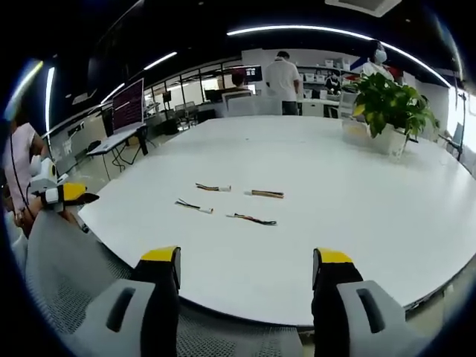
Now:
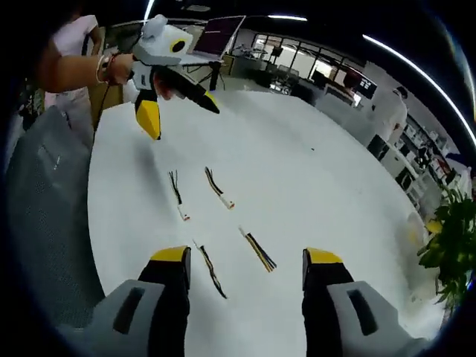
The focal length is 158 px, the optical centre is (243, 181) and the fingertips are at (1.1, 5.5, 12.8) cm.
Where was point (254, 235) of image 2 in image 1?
[257, 189]
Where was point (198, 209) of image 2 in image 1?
[213, 202]
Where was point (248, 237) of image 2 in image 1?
[255, 192]
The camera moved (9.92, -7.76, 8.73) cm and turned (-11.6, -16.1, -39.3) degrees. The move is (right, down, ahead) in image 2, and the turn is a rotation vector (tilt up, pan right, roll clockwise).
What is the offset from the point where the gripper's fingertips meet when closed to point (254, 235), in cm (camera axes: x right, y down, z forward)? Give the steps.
In image 1: (257, 189)
Lens distortion: small
With the camera's turn undone = (257, 189) rotated by (11.6, 16.1, 39.3) degrees = (303, 182)
Disparity in y = 182 - 235 = -53 px
Pixels from centre = 182 - 181 = 1 px
Depth = (focal length × move down - pixels from centre × move ahead) / disparity = (158 × (-7.76) - 1 × 8.73) / (-53) = (-1226.08 - 8.73) / (-53) = -1234.81 / (-53) = 23.3 cm
Right of the camera ≈ 1.7 cm
Down from the camera ≈ 8.3 cm
From the fingertips = (right, down, depth) - fingertips = (1.7, 8.3, 23.3) - (1.1, 5.5, 12.8) = (0.6, 2.8, 10.5) cm
Between the fingers? no
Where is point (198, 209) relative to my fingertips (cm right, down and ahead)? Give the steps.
In image 1: (213, 202)
Lens distortion: small
With the camera's turn undone = (213, 202) rotated by (11.6, 16.1, 39.3) degrees = (259, 163)
Disparity in x = 259 - 198 = 61 px
Pixels from centre = 259 - 243 = 16 px
Depth = (focal length × move right - pixels from centre × move ahead) / disparity = (158 × 9.92 - 16 × 8.73) / 61 = (1567.36 - 139.68) / 61 = 1427.68 / 61 = 23.4 cm
Right of the camera ≈ -6.9 cm
Down from the camera ≈ 4.3 cm
From the fingertips = (right, down, depth) - fingertips = (-6.9, 4.3, 23.4) - (1.1, 5.5, 12.8) = (-8.0, -1.2, 10.6) cm
Between the fingers? no
